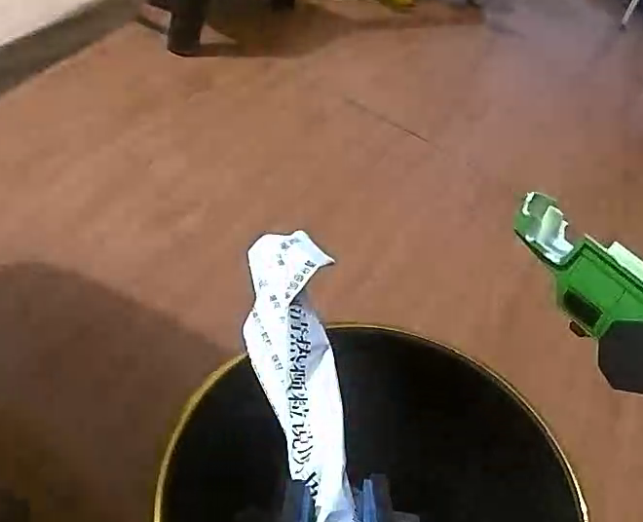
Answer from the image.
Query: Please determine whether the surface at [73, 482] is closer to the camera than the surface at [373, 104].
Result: Yes.
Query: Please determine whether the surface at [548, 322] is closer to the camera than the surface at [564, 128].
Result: Yes.
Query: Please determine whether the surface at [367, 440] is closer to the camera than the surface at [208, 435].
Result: No.
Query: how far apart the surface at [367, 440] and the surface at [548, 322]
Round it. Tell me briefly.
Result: About 18 in apart.
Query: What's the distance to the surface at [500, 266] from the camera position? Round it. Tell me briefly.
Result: Roughly 33 in.
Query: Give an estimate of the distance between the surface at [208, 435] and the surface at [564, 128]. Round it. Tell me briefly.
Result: Roughly 46 in.
